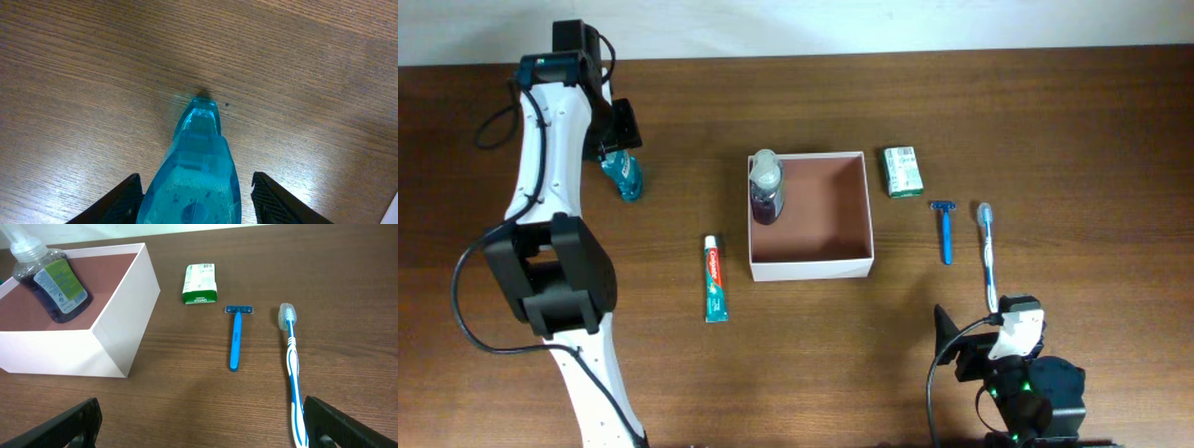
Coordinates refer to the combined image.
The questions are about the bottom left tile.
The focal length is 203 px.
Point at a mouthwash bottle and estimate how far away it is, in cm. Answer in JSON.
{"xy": [53, 283], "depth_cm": 31.1}
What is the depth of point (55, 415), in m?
0.242
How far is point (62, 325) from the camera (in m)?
0.359
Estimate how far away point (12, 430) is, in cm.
23.7
